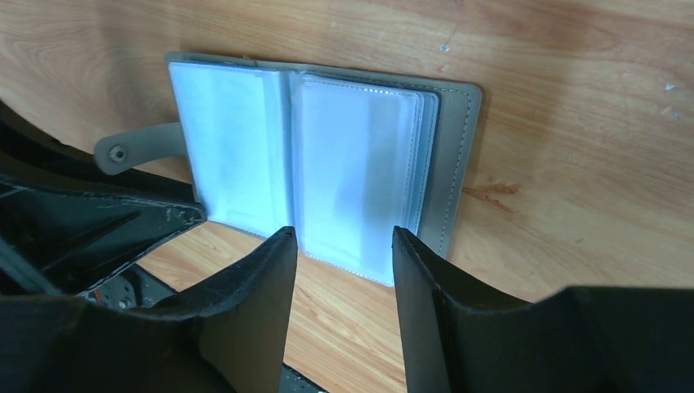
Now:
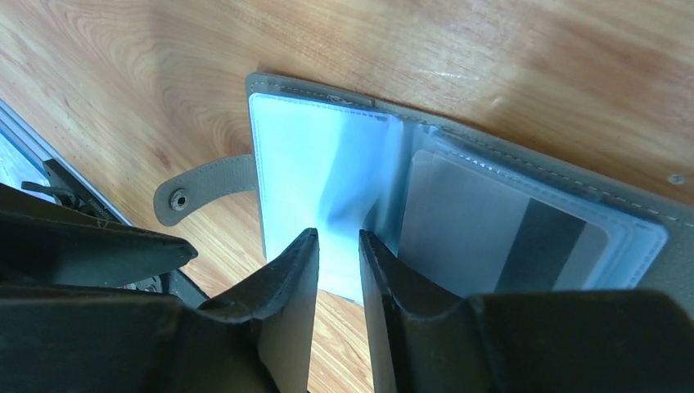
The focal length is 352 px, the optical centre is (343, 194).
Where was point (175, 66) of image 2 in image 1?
[122, 70]
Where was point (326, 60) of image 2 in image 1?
[228, 31]
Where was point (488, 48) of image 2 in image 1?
out of view
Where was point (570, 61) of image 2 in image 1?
out of view
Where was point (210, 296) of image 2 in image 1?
[178, 291]
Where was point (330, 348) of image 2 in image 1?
hidden
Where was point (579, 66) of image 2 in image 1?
out of view
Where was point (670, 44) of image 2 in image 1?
out of view
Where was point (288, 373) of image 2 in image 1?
on the gripper
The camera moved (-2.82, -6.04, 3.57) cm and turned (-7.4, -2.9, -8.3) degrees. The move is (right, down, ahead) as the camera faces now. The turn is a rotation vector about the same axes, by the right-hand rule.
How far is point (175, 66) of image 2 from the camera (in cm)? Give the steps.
In image 1: (122, 70)
Lens distortion: small
Without the rotation = (122, 70) rotated by (7.4, 2.9, 8.3) degrees = (157, -10)
Disparity in y = -10 - 66 = -76 px
Pixels from centre = -10 - 194 = -204 px
Depth = (focal length × move down - pixels from centre × move ahead) / disparity = (352 × (-6.04) - (-204) × 3.57) / (-76) = (-2126.08 - (-728.28)) / (-76) = -1397.8 / (-76) = 18.4 cm
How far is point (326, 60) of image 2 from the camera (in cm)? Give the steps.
In image 1: (228, 31)
Lens distortion: small
Without the rotation = (228, 31) rotated by (7.4, 2.9, 8.3) degrees = (269, -40)
Disparity in y = -40 - 60 = -100 px
Pixels from centre = -40 - 194 = -234 px
Depth = (focal length × move down - pixels from centre × move ahead) / disparity = (352 × (-6.04) - (-234) × 3.57) / (-100) = (-2126.08 - (-835.38)) / (-100) = -1290.7 / (-100) = 12.9 cm
